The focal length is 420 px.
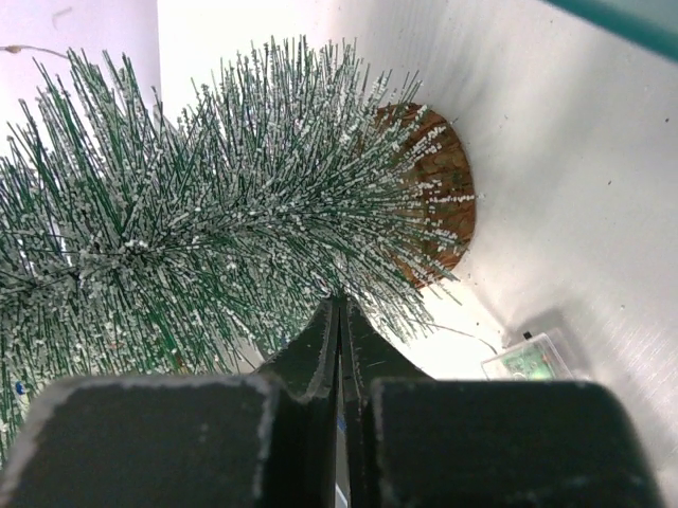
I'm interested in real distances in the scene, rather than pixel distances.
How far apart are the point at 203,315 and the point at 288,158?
6.6 cm

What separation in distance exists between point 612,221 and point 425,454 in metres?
0.14

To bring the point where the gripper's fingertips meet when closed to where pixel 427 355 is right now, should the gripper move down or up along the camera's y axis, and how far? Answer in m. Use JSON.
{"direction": "down", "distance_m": 0.038}

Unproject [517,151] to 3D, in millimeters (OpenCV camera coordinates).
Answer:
(70, -43, 167)

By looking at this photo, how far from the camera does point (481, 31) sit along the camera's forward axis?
171 millimetres

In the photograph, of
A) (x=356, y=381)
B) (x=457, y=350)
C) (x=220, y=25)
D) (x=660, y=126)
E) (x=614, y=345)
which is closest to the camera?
(x=356, y=381)

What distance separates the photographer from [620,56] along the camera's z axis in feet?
0.43

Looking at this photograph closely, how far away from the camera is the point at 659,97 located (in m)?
0.12

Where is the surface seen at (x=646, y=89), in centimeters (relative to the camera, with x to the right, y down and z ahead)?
(9.4, -5.2, 12.7)

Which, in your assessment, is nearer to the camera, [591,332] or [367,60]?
[591,332]

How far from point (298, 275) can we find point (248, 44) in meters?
0.28

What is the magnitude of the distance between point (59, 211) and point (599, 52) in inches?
7.42

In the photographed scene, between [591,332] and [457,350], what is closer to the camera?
[591,332]

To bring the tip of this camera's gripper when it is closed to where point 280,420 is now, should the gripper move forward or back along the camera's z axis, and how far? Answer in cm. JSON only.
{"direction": "back", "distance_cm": 11.3}

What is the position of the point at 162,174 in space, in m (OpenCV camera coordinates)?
(-0.064, -0.029, 0.146)

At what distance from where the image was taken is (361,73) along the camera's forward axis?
237mm

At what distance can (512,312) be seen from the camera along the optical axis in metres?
0.18

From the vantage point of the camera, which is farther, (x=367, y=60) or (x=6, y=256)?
(x=367, y=60)

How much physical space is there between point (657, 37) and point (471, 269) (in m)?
0.11

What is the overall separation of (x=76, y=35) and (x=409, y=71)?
0.61 meters

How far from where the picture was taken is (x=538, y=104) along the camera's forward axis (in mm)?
156

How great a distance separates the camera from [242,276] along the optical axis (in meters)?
0.15

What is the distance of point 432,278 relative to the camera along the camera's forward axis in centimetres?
20.1

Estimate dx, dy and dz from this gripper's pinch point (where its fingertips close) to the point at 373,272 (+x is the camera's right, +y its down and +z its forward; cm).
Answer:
(1.3, -1.1, 1.7)

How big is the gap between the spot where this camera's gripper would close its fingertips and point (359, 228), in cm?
3.3

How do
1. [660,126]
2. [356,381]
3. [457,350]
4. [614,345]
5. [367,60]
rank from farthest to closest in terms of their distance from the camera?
[367,60] → [457,350] → [614,345] → [660,126] → [356,381]

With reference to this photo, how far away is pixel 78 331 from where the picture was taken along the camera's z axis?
0.14 metres
